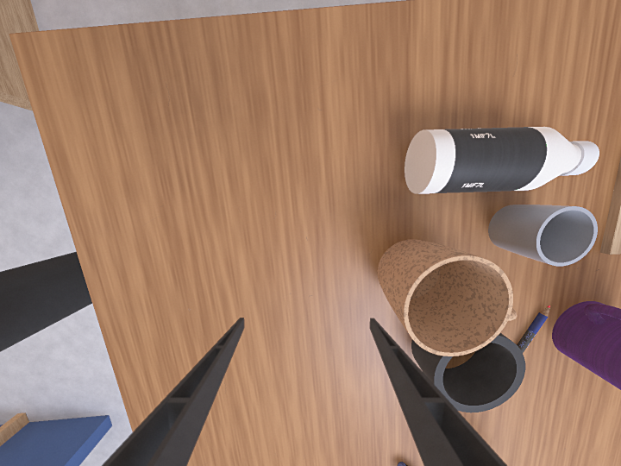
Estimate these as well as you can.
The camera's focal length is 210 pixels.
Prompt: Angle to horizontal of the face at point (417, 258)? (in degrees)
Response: 88

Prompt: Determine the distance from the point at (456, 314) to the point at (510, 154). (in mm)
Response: 147

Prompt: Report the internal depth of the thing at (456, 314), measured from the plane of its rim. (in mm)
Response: 78

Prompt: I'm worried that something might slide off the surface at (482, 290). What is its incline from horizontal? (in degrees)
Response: 88

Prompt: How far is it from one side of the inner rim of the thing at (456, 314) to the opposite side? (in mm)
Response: 79

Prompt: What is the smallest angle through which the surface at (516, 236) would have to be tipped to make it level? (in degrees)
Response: 88

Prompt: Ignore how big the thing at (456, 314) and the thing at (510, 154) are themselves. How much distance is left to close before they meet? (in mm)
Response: 47

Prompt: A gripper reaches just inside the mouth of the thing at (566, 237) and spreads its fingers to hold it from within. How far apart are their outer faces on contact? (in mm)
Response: 47

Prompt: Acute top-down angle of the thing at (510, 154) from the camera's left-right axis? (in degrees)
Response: 2

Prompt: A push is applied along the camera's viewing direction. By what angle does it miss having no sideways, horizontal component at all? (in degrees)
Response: 11

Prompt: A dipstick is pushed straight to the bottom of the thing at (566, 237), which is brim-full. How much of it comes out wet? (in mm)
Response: 46

